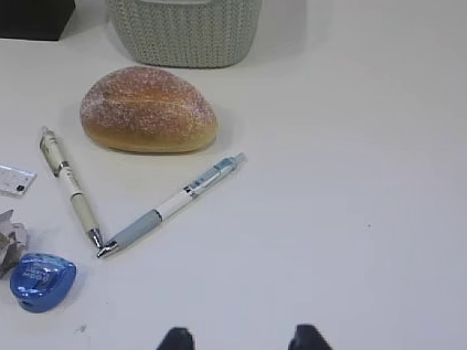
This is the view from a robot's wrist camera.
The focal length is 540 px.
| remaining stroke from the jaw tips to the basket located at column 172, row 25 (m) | 0.430 |
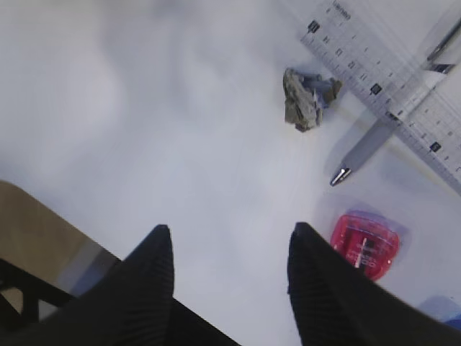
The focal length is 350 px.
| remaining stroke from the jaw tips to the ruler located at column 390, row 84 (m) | 0.104 |
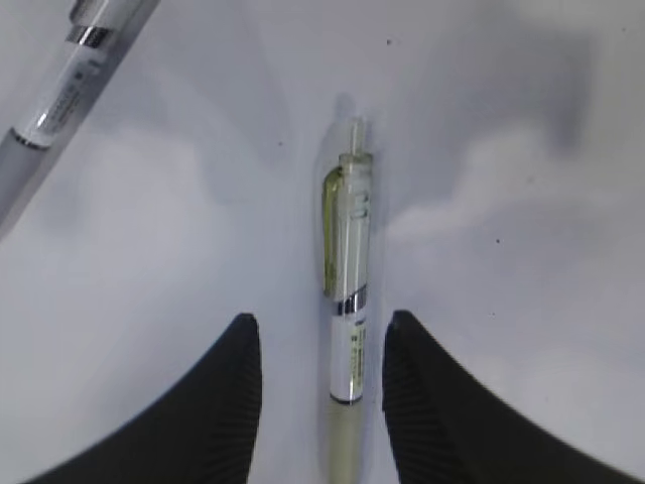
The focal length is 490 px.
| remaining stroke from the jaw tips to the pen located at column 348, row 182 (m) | 0.045 |
